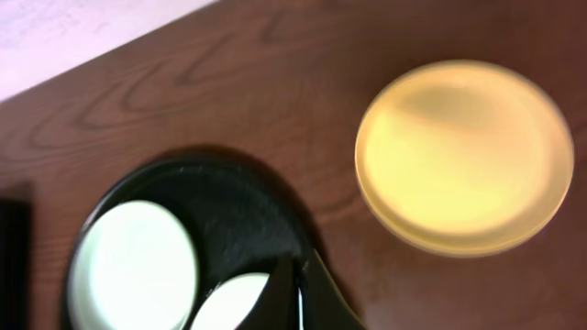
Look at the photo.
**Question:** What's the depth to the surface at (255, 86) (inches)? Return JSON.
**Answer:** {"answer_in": 15.2}

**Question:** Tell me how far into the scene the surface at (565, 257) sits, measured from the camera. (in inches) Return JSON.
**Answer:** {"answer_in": 10.2}

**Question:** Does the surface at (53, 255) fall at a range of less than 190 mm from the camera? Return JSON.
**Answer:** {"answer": false}

